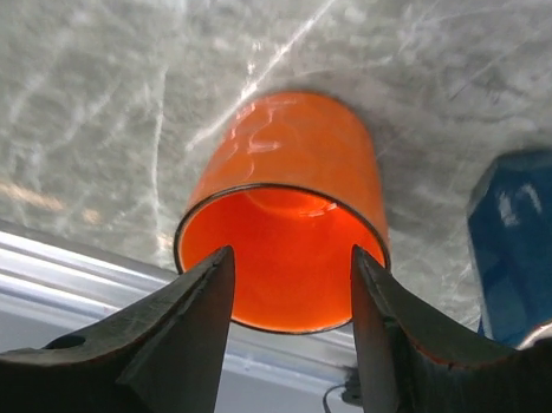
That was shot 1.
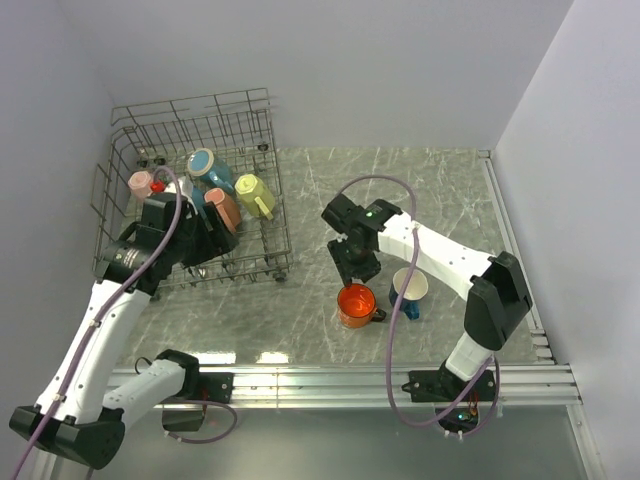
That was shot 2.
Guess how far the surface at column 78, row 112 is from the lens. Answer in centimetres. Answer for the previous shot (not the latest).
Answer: Around 25.4 centimeters.
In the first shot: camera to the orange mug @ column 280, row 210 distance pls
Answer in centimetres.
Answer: Around 26.6 centimeters.
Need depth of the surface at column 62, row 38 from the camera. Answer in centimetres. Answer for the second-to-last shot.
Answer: Around 22.8 centimeters.
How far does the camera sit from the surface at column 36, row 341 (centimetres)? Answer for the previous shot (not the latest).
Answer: Around 40.2 centimeters.
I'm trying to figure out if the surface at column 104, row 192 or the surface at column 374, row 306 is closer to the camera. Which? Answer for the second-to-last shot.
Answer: The surface at column 374, row 306.
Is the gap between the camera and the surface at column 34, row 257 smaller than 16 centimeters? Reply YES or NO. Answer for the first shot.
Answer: NO.
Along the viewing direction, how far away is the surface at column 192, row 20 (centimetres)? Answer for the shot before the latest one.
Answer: Around 21.5 centimeters.
